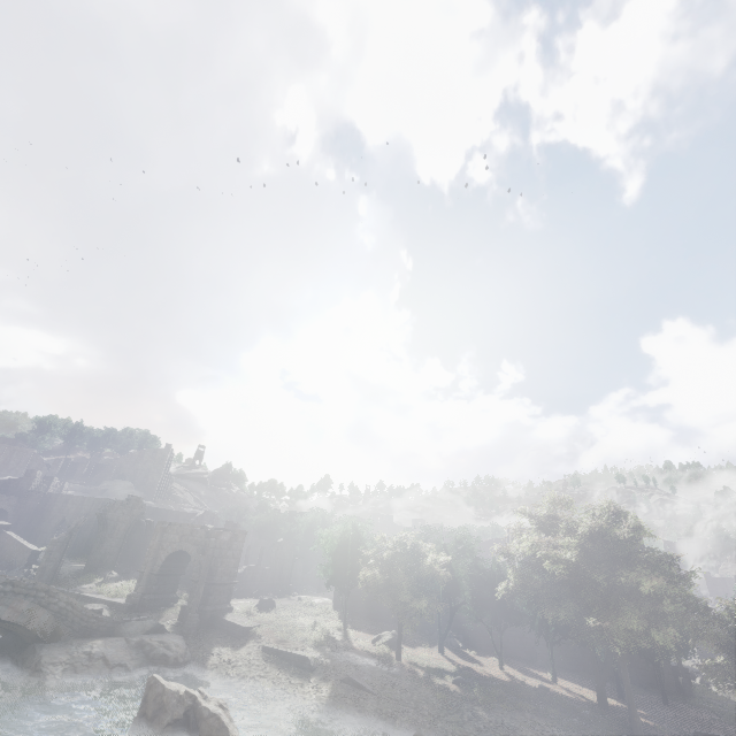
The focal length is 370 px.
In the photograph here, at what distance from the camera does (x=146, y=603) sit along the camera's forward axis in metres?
28.3

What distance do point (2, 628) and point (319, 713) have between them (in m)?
16.9

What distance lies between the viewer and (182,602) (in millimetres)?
30906

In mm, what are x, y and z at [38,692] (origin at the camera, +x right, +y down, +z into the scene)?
(-15094, 14884, 16859)

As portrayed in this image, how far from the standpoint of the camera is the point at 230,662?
72.3ft

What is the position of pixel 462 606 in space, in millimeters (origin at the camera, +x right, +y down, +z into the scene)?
(8061, 20274, 31266)

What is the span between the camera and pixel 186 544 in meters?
29.7

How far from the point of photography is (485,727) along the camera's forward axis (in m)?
19.2

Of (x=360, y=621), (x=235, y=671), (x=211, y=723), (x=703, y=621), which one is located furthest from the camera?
(x=360, y=621)

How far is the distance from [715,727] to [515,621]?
1233cm

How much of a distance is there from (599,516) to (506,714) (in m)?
13.9

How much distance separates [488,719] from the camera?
65.3ft

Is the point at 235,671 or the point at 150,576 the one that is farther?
the point at 150,576

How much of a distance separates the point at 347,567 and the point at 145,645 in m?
15.9

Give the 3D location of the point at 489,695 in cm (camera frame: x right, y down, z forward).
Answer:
(717, 1934, 2175)

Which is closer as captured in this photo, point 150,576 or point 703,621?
point 703,621

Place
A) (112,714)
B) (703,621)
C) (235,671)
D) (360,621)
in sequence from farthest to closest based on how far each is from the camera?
(360,621), (703,621), (235,671), (112,714)

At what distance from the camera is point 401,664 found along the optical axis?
24953 mm

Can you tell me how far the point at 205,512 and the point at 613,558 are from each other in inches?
1891

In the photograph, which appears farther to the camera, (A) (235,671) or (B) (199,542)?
(B) (199,542)

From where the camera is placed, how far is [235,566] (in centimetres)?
2972

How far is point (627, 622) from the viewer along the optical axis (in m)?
19.2

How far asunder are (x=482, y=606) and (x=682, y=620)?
13493mm
